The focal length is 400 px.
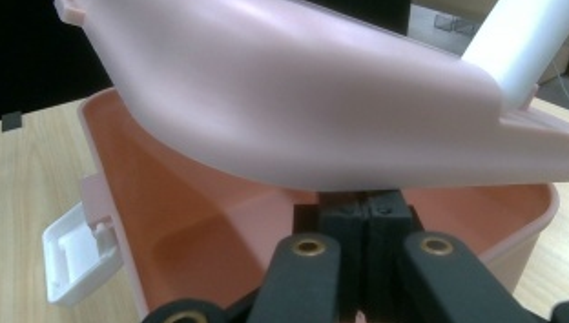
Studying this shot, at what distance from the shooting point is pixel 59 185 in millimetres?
378

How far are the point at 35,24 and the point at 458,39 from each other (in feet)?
7.06

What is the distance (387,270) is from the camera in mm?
78

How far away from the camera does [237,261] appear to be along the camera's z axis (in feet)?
0.95

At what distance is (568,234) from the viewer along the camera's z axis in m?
0.29

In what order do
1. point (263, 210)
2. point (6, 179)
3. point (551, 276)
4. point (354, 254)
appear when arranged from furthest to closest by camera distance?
point (6, 179) > point (263, 210) > point (551, 276) > point (354, 254)

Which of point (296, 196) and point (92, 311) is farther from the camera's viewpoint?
point (296, 196)

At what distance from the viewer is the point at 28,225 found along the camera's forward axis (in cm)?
33.7

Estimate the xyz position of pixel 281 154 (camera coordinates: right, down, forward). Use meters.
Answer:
(0.000, -0.001, 0.072)

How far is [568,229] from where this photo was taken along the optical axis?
294 mm

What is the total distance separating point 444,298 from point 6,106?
41.28 inches

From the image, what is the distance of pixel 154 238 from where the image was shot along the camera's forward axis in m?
0.30

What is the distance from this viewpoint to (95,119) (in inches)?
9.40

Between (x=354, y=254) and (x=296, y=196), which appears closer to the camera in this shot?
(x=354, y=254)

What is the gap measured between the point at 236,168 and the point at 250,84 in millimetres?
15

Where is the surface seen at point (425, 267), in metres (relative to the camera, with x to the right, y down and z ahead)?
(0.023, 0.017, 0.064)

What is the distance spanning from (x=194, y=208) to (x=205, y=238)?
0.082 ft

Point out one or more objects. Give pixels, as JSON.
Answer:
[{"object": "lid", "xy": [290, 92]}]
